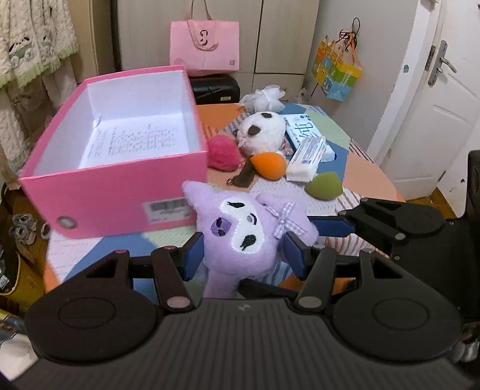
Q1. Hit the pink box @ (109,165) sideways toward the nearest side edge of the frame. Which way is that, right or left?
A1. left

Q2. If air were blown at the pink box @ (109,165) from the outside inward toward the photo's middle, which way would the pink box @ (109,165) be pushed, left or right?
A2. right

